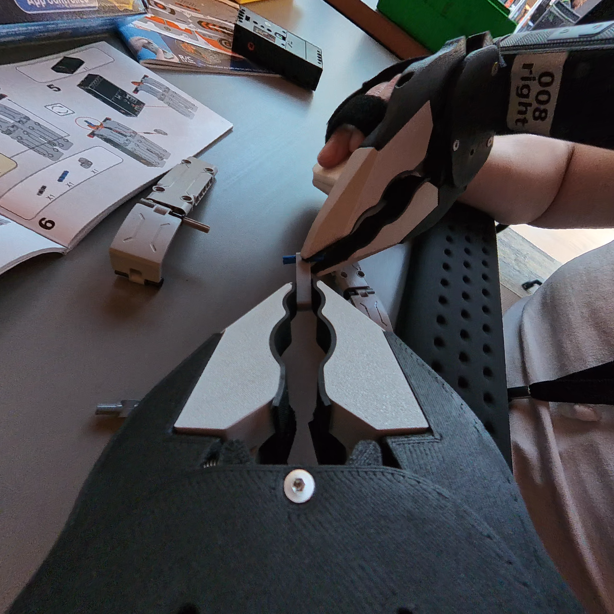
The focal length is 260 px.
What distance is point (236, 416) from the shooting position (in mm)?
67

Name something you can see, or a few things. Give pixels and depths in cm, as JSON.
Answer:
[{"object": "grey hinged assembly", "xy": [146, 239], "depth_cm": 13.8}, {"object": "small grey axle", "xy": [113, 407], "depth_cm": 11.7}, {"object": "black perforated mat", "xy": [458, 315], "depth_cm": 21.7}, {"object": "small grey beam", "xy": [301, 272], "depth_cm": 14.2}, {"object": "grey table", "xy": [66, 332], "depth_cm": 12.8}, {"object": "open instruction booklet", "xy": [99, 133], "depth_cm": 18.0}]

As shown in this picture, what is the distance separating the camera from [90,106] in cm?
18.9

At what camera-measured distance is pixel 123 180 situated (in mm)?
167

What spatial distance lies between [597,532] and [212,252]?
0.941 ft

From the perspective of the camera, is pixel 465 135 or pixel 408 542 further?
pixel 465 135

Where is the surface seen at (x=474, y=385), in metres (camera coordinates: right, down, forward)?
(0.123, 0.058, 0.189)

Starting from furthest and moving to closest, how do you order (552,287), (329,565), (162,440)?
(552,287) > (162,440) > (329,565)

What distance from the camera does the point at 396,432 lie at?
6.4 centimetres

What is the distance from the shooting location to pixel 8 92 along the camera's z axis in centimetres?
16.5

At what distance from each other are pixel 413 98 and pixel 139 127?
198mm

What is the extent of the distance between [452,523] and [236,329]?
80mm

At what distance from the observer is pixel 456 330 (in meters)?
0.21

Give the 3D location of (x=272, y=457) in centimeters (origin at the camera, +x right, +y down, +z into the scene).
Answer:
(-1.9, 8.1, 13.8)

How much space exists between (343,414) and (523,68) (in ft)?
0.69

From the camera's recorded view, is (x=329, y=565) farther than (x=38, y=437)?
No

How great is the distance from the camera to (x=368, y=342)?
0.09 m

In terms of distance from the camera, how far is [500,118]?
0.554 feet
